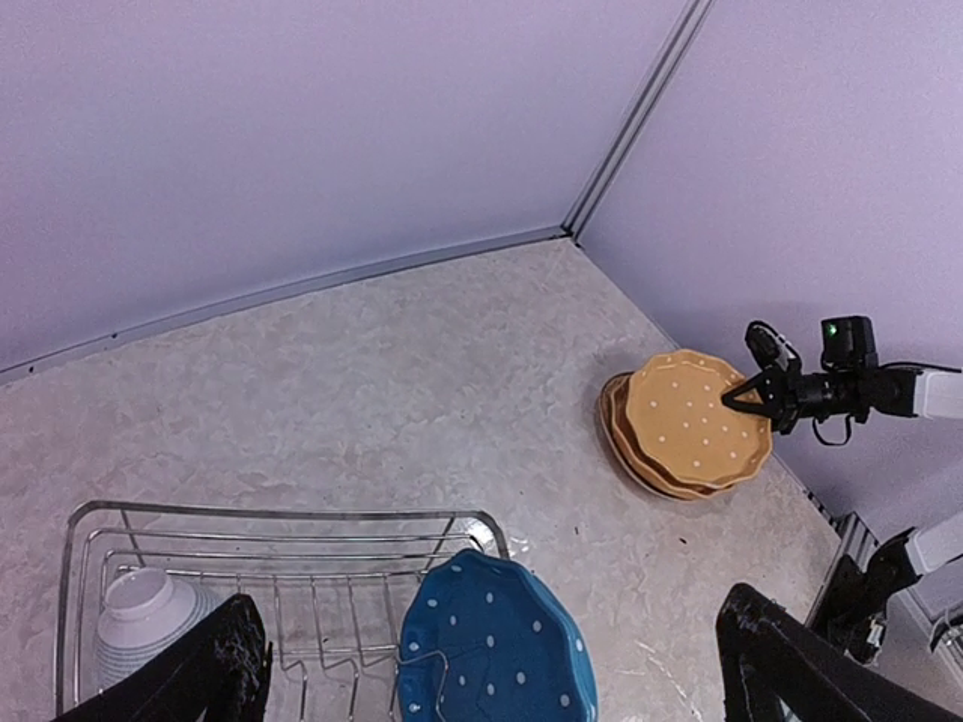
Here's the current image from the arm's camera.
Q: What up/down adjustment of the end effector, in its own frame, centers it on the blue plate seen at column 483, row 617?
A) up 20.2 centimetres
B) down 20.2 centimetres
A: B)
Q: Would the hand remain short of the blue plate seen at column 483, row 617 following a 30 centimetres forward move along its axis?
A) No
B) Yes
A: A)
